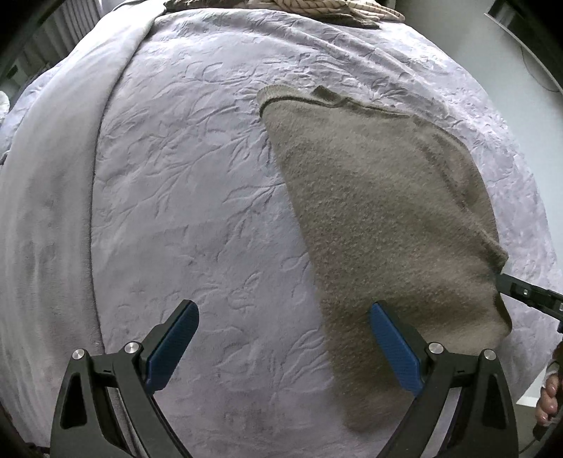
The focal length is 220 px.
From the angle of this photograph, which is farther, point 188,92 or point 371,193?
point 188,92

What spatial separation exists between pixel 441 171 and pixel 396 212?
3.60 inches

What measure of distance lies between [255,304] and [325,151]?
125 millimetres

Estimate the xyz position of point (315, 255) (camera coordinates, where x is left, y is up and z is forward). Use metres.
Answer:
(-0.020, -0.010, 0.134)

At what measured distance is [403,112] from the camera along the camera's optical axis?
0.617ft

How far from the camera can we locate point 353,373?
4.51 inches

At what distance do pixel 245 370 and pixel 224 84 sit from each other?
294 millimetres

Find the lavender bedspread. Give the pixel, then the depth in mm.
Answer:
(175,211), 168 mm

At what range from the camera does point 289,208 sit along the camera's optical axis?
0.565 feet

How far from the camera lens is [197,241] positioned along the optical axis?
0.163 m

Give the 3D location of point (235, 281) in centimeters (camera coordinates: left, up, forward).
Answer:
(3.6, -3.2, 15.7)

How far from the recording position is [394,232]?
0.132 m

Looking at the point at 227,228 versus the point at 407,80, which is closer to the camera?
the point at 227,228

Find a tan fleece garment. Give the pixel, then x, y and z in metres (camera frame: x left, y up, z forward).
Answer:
(380, 211), at (-0.065, 0.018, 0.135)

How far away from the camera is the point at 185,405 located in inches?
4.99

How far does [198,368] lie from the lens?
0.138 meters

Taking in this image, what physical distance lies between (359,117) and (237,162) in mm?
125

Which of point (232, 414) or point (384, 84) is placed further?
point (384, 84)

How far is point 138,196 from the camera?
169 millimetres
